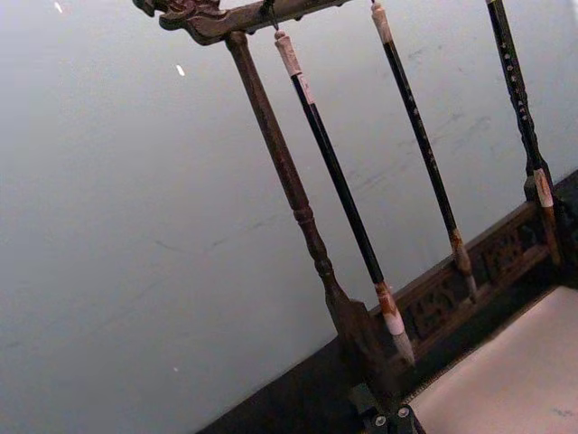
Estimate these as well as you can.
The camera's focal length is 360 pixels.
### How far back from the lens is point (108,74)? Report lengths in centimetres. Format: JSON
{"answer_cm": 31}

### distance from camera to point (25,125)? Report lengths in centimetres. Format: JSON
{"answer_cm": 30}

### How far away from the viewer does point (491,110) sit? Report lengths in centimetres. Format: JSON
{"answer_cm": 48}

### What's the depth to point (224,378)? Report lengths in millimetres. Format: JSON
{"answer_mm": 390}

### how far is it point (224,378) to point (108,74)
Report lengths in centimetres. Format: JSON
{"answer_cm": 33}

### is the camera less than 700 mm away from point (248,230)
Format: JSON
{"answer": true}

